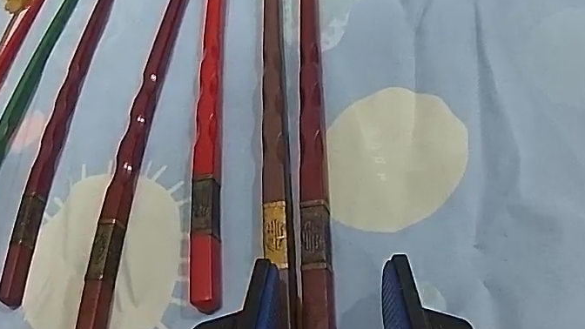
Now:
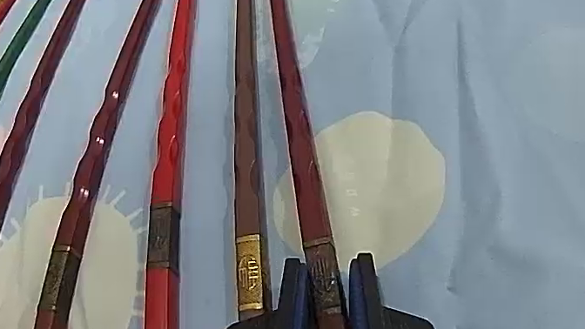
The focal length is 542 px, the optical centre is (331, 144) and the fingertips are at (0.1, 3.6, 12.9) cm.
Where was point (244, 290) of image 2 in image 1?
[271, 252]
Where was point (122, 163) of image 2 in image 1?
[162, 140]
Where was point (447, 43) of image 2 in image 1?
[465, 24]
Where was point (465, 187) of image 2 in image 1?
[486, 153]
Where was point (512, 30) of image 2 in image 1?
[525, 10]
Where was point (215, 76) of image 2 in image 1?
[245, 57]
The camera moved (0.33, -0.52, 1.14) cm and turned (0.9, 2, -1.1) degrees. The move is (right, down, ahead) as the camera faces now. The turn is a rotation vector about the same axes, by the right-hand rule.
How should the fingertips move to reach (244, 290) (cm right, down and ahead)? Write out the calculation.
In image 1: (271, 252)
Lens distortion: too large to triangulate
Depth ≈ 12.7 cm
Right of the camera = (x - centre x) × depth / focal length = (244 - 331) × 12.7 / 542 = -2.0 cm
Down from the camera = (y - centre y) × depth / focal length = (290 - 144) × 12.7 / 542 = 3.4 cm
From the fingertips = (right, down, depth) - fingertips = (-2.0, 3.4, 12.7) - (0.1, 3.6, 12.9) = (-2.1, -0.2, -0.2) cm
Between the fingers? maybe
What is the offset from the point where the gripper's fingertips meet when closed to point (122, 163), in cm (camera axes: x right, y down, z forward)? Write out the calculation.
In image 1: (162, 140)
Lens distortion: too large to triangulate
Depth ≈ 16.0 cm
Right of the camera ≈ -6.5 cm
Down from the camera ≈ 0.6 cm
From the fingertips = (right, down, depth) - fingertips = (-6.5, 0.6, 16.0) - (0.1, 3.6, 12.9) = (-6.6, -3.0, 3.1) cm
Between the fingers? no
